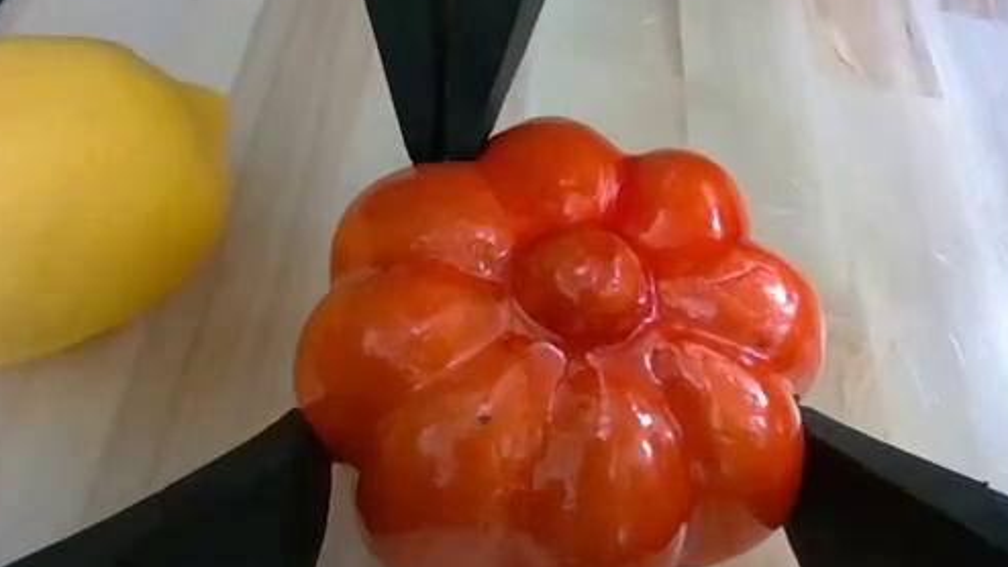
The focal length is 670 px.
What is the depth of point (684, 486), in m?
0.08
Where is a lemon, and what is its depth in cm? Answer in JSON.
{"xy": [43, 149], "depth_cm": 9.6}
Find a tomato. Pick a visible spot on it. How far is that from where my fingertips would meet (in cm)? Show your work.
Where the fingertips would meet: at (571, 445), depth ≈ 10.9 cm
Tomato: at (564, 341), depth ≈ 8.4 cm
Ahead = object depth - fingertip depth = 8.4 - 10.9 = -2.5 cm
Right of the fingertips ≈ -0.3 cm
Down from the fingertips ≈ -1.7 cm
Straight-line distance = √(ahead² + right² + down²) = √((-2.5)² + (-0.3)² + (-1.7)²) = 3.0 cm
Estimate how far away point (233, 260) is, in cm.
14.4
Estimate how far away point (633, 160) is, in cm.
9.9
